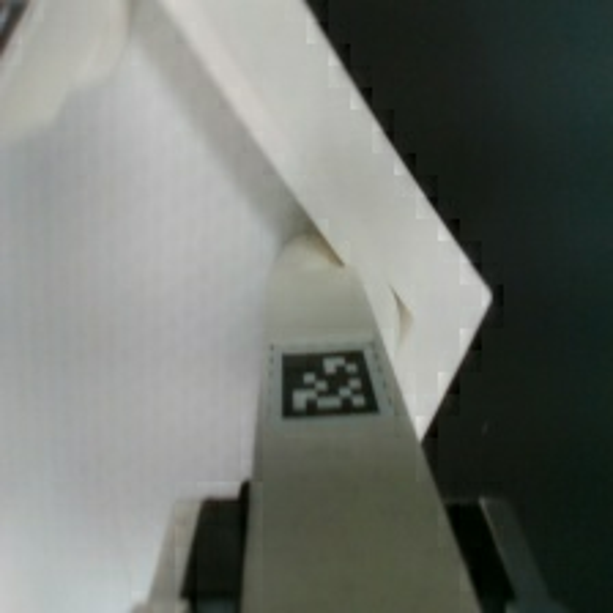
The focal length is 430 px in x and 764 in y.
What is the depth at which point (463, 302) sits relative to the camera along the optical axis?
6.01 inches

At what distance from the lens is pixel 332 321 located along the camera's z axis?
0.354 feet

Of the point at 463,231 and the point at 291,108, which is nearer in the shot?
the point at 291,108

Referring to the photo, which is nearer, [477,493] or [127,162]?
[127,162]

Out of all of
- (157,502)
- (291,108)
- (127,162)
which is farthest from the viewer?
(157,502)

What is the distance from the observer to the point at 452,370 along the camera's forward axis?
157mm

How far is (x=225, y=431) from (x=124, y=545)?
0.054 meters

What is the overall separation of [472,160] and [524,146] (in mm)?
21

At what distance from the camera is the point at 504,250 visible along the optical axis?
0.181m

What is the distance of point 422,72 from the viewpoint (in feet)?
0.545

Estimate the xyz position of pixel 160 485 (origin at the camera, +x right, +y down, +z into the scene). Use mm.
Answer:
(-65, 44, 186)

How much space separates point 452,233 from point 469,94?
31 millimetres

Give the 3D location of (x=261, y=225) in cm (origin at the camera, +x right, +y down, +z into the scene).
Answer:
(-2.0, -1.7, 17.1)

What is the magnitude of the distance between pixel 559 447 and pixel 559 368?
2.3 cm

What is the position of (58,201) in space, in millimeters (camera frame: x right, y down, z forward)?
(-95, -21, 163)

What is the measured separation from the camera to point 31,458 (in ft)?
0.590

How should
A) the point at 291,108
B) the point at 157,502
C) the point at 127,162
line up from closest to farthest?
the point at 291,108 < the point at 127,162 < the point at 157,502

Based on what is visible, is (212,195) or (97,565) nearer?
(212,195)

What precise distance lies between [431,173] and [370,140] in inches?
1.72

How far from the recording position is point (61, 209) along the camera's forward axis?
6.45 inches

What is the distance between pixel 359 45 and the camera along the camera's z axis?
0.534 ft

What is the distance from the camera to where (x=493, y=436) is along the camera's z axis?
196 mm

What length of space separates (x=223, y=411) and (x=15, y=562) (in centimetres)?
9.8
